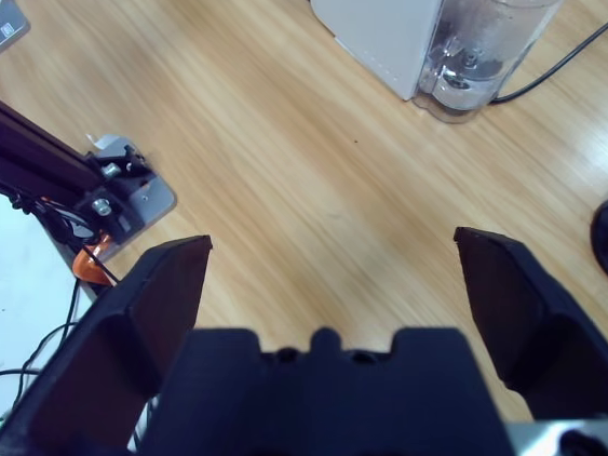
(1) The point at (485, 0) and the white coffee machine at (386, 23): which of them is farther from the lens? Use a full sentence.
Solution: Between the white coffee machine at (386, 23) and the point at (485, 0), the one that lies farther from the camera is the white coffee machine at (386, 23).
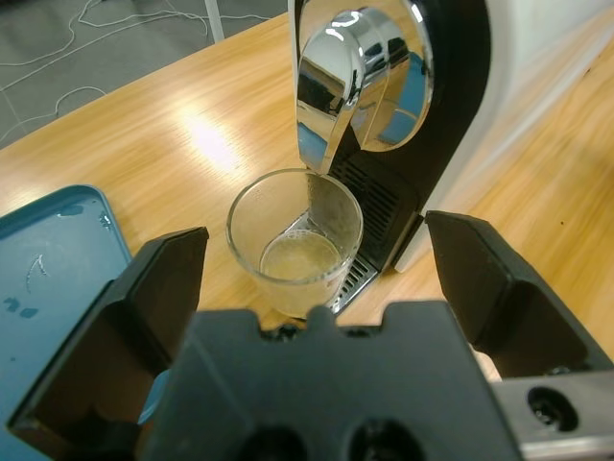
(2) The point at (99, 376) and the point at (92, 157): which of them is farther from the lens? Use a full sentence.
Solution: Between the point at (92, 157) and the point at (99, 376), the one that lies farther from the camera is the point at (92, 157).
